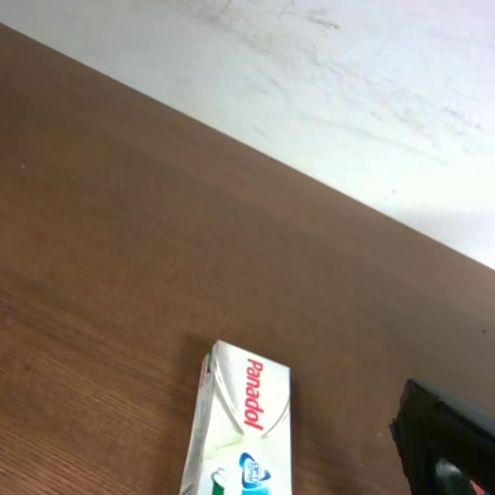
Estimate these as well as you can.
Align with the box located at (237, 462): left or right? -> right
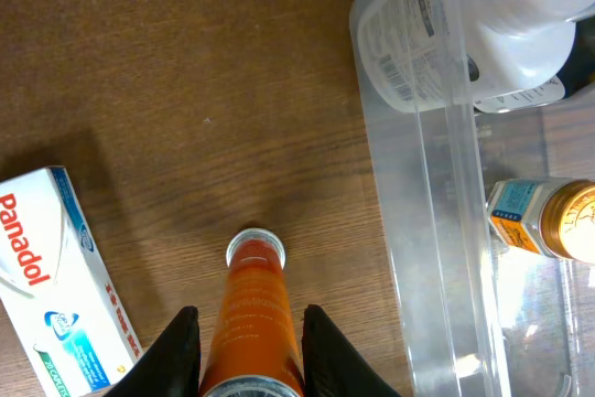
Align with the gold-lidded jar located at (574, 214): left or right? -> right
